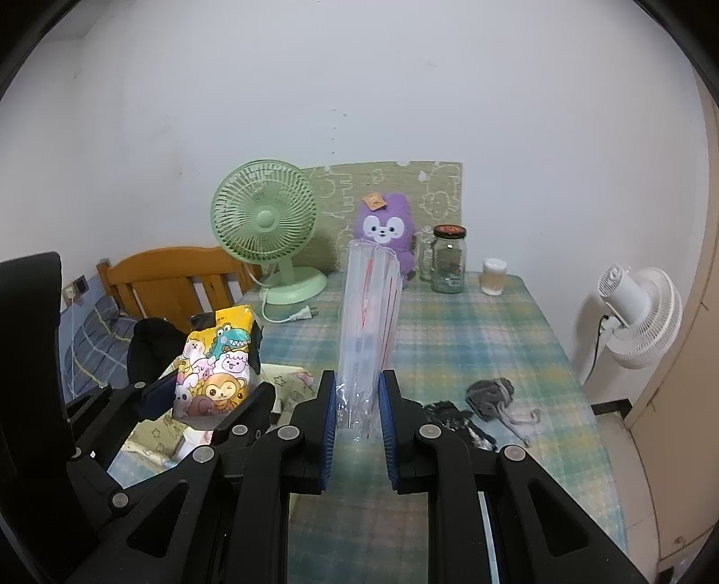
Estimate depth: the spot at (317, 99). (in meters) 0.510 meters
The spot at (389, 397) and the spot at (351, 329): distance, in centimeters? 4.1 centimeters
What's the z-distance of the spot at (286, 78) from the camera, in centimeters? 48.2 centimeters
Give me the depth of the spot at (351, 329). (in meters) 0.129 meters
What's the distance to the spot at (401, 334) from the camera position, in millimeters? 484 millimeters
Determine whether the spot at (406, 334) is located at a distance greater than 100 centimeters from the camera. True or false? False
